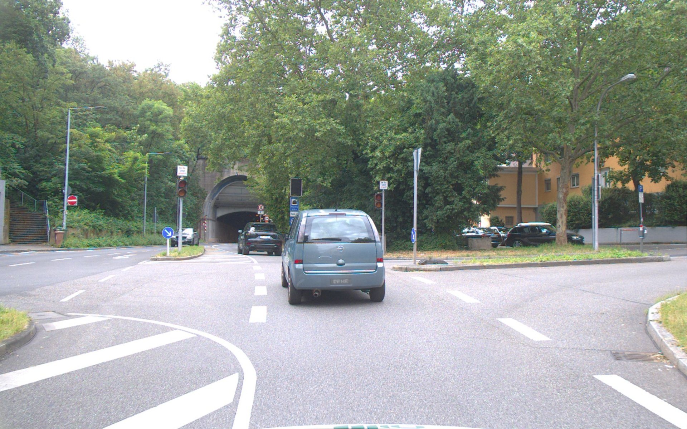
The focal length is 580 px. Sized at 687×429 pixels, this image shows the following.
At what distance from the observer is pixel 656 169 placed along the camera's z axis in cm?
3811

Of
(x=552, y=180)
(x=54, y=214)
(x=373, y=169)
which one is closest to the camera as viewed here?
(x=373, y=169)

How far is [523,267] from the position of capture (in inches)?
641

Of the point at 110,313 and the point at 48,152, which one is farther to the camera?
the point at 48,152

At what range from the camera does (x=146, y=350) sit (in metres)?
6.62

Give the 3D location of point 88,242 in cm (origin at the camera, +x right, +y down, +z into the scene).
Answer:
(-1693, 193, 3751)

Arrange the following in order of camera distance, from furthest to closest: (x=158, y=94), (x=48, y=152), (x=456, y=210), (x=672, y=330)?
(x=158, y=94), (x=48, y=152), (x=456, y=210), (x=672, y=330)

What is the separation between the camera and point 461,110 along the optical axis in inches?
1123

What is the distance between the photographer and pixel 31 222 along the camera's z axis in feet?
131

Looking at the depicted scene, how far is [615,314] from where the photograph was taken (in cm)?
869

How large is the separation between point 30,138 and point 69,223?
12.2m

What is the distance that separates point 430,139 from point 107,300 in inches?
773

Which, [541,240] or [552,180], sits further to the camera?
[552,180]

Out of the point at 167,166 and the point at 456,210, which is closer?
the point at 456,210

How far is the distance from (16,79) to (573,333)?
4930 cm

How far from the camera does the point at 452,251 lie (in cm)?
2889

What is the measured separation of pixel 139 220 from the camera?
58.3 meters

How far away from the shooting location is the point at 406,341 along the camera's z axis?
7.02 m

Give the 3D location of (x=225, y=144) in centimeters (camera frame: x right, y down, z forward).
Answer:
(-931, -478, 4364)

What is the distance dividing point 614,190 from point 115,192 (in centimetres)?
3865

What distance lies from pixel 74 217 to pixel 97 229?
6.23ft

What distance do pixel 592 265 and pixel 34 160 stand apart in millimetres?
41896

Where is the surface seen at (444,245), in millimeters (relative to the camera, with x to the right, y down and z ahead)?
(4942, 1722, 30015)
